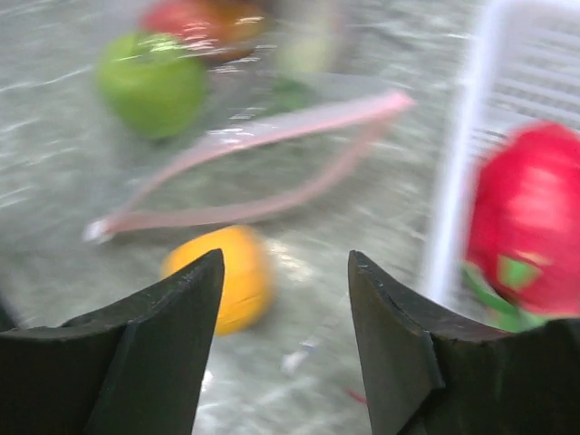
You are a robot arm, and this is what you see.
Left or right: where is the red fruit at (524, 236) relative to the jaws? right
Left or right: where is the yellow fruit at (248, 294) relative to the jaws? left
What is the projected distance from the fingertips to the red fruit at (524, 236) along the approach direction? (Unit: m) 0.037
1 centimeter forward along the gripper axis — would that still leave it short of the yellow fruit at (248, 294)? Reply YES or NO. YES.
